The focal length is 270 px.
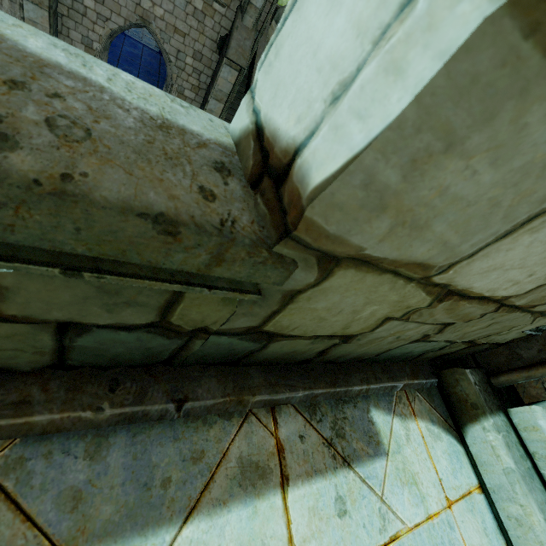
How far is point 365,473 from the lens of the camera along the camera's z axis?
4.31ft

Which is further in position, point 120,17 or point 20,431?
point 120,17

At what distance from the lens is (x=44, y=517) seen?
726 millimetres

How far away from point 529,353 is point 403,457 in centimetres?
121

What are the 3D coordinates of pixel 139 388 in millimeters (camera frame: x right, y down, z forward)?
(-466, 403, 953)

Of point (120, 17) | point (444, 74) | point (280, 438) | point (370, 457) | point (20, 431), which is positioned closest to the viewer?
point (444, 74)

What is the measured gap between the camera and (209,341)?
2.75 feet

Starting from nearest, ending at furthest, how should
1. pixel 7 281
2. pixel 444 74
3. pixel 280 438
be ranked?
pixel 444 74 → pixel 7 281 → pixel 280 438

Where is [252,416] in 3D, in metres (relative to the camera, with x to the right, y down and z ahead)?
(-0.09, 0.61, 1.16)

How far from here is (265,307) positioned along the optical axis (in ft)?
2.34

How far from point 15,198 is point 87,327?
0.40m

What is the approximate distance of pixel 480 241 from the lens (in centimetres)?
59

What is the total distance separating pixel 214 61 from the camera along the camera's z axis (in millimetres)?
12453

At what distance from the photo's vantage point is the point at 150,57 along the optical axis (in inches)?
778

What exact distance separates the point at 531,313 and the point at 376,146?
4.87 ft

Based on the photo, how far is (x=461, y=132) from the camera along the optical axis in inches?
14.1

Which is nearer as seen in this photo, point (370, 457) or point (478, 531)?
point (370, 457)

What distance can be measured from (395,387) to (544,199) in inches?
59.9

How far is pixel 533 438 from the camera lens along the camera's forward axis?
5.62ft

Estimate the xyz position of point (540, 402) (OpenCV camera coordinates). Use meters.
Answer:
(1.85, 0.89, 1.89)

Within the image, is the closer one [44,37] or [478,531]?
[44,37]

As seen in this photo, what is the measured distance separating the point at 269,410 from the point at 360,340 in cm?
51

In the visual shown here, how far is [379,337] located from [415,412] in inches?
36.9
